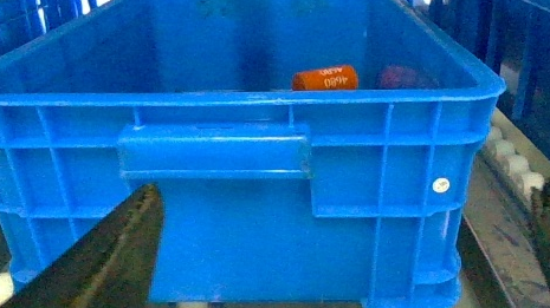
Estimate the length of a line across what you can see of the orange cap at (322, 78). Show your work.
Physical span ≈ 8.3 cm
Edges: (293, 80), (357, 76)
Apparent span = √((357 - 293)² + (80 - 76)²) = 64 px
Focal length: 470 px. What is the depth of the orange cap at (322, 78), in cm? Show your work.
Depth = focal length · physical span / apparent span = 470 · 8.3 / 64 = 61.0 cm
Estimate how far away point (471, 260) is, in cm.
36.9
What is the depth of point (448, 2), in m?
0.74
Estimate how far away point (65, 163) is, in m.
0.28
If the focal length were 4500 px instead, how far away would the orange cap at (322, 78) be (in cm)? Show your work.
Depth = focal length · physical span / apparent span = 4500 · 8.3 / 64 = 583.6 cm
